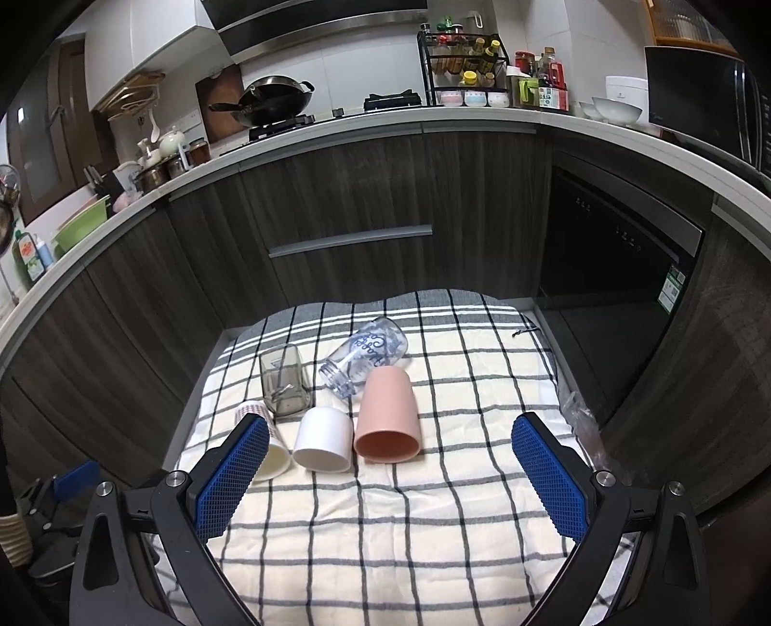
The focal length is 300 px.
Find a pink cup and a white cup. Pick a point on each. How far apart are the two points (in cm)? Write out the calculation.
Pink cup: pixel (389, 426), depth ≈ 29.3 cm
White cup: pixel (325, 436), depth ≈ 30.5 cm
Offset across the image ≈ 7.2 cm
Depth offset = 30.5 - 29.3 = 1.2 cm
Total distance = √(offset across the image² + depth offset²) = √(7.2² + 1.2²) = 7.3 cm
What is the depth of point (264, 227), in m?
0.928
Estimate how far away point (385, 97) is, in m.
0.820
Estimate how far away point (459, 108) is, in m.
0.651
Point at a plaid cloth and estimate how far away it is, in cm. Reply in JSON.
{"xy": [443, 538], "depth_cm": 25.4}
